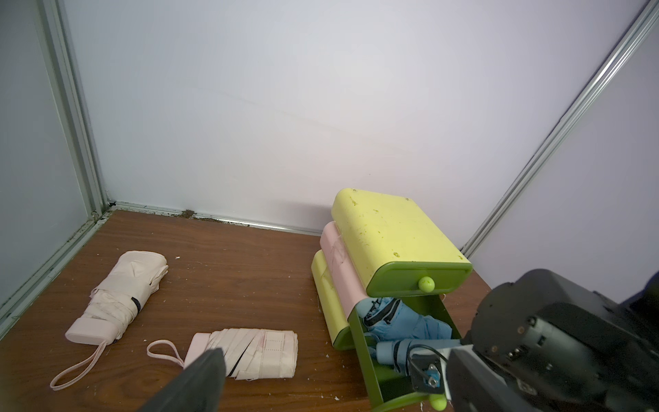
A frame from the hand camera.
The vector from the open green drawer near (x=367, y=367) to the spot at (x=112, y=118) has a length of 662 millimeters.
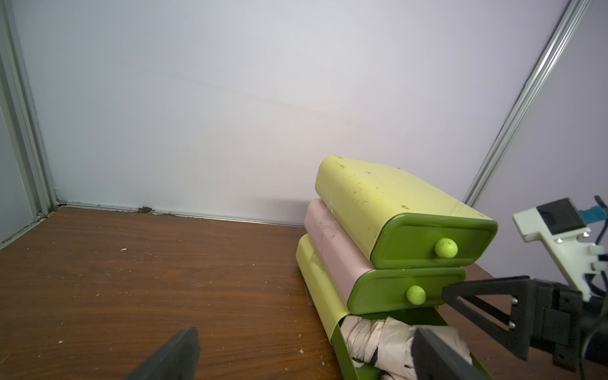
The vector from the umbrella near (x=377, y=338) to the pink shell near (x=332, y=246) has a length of 121 millimeters.
